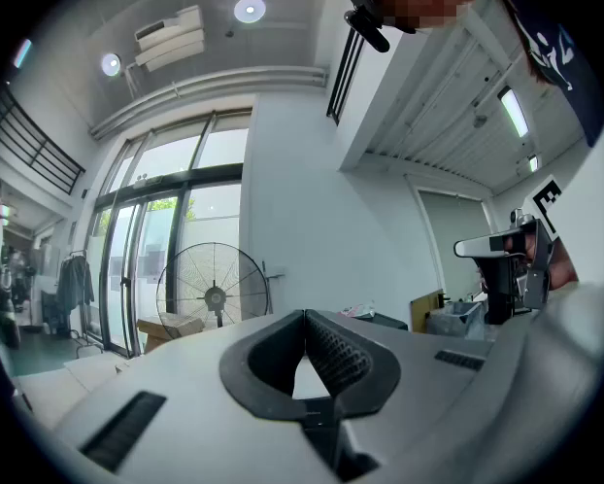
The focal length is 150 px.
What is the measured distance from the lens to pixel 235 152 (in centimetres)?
207.7

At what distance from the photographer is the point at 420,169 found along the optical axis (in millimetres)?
1961

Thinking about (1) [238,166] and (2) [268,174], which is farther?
(1) [238,166]

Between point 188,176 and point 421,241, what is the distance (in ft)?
11.566

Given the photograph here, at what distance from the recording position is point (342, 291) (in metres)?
1.386

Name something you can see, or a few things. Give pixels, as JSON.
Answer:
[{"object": "standing fan", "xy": [213, 295]}]

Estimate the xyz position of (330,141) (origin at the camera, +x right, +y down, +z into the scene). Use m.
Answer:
(0.434, -1.533, 1.945)

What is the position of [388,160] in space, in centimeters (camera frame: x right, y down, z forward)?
(134.7, -125.6, 189.6)

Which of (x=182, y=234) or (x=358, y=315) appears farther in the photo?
(x=182, y=234)

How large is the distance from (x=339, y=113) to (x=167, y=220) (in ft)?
10.405

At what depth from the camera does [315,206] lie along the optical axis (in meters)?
1.599

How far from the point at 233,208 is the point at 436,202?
10.976ft

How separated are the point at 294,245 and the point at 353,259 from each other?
2.098 feet

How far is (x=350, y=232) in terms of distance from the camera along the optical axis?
156.9 centimetres

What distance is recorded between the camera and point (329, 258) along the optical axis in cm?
146.2

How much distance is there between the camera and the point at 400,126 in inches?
55.83

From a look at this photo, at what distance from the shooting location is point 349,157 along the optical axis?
162.2 centimetres
